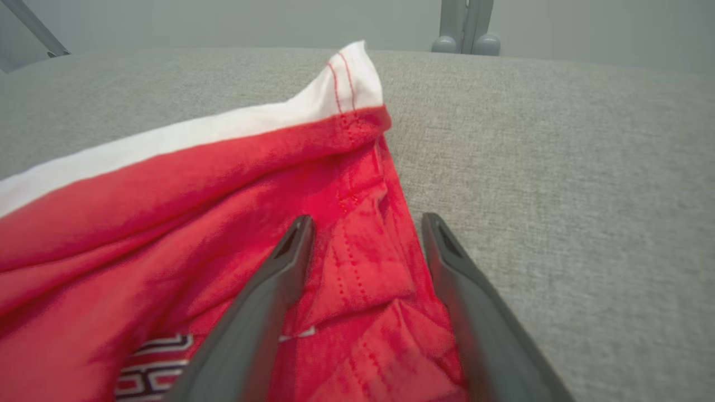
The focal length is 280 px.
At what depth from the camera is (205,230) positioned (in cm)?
9.0

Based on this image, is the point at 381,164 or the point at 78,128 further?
the point at 78,128

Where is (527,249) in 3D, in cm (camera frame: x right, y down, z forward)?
(5.4, 1.6, 8.8)

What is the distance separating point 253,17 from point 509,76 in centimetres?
52.0

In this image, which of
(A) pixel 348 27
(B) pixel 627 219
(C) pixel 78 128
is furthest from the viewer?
(A) pixel 348 27

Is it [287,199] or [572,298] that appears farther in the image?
[287,199]

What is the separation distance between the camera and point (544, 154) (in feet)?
0.36

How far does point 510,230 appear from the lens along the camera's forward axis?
0.09 meters

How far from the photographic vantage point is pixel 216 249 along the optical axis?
9.2cm

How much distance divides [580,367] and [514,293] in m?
0.02

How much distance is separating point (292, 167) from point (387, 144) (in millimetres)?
45

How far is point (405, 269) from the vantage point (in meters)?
0.08

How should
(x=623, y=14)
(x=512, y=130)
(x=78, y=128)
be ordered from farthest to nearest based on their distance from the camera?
(x=623, y=14) > (x=78, y=128) > (x=512, y=130)

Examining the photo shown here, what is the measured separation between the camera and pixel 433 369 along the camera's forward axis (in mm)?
68

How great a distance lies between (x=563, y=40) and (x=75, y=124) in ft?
1.87

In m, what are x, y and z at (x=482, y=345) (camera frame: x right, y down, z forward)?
(0.028, 0.033, 0.062)

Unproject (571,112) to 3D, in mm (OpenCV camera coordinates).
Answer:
(101, -41, 128)

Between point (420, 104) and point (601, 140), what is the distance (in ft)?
0.26

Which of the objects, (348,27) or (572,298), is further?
(348,27)

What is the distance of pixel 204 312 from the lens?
0.288 feet

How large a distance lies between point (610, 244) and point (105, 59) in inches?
15.52

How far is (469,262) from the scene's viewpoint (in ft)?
0.27

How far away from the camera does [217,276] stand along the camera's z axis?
0.301 feet
